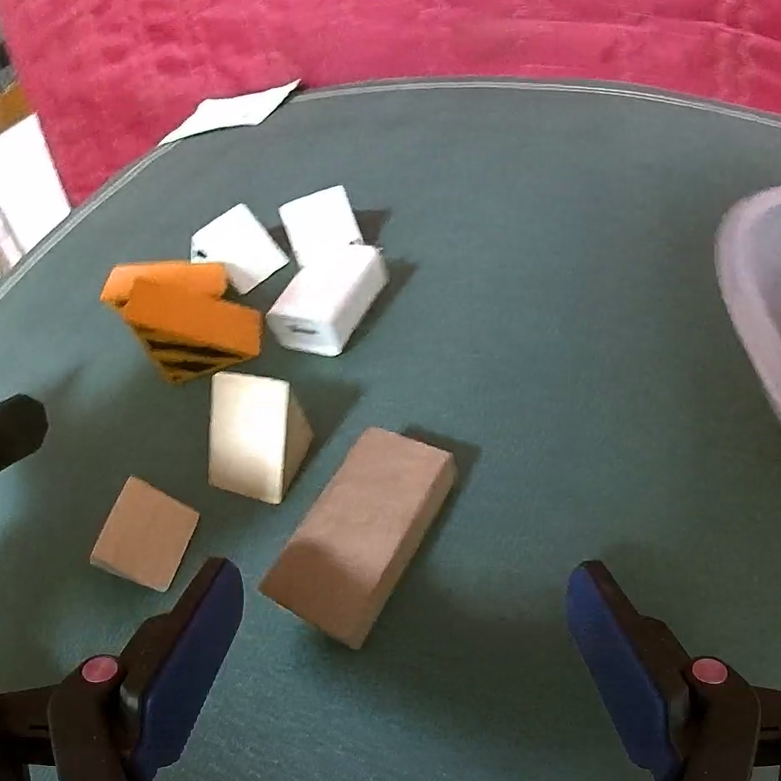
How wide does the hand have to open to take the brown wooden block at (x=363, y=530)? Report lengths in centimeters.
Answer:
3.1 centimeters.
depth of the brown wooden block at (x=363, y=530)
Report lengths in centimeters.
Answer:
13.2 centimeters.
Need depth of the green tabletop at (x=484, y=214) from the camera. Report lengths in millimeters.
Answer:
243 millimeters.
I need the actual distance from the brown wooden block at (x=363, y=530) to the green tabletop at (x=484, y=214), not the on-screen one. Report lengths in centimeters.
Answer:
18.3 centimeters.
